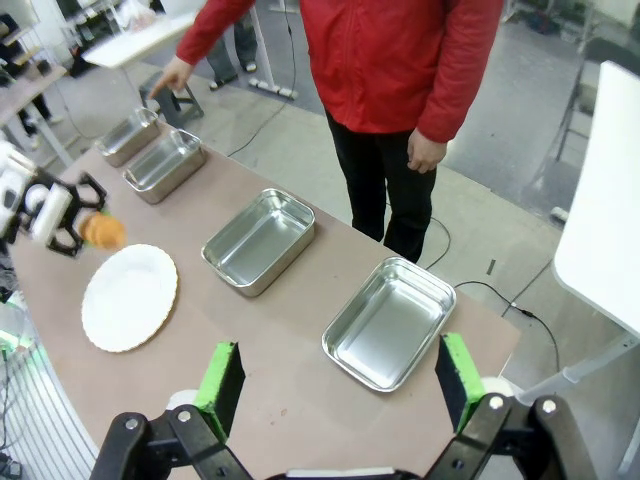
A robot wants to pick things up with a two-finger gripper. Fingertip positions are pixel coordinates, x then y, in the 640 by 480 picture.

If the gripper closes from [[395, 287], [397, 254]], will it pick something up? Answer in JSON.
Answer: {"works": true}

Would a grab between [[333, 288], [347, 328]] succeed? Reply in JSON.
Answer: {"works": false, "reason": "off_balance"}

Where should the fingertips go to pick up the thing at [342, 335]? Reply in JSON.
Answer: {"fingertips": [[348, 288], [377, 310]]}

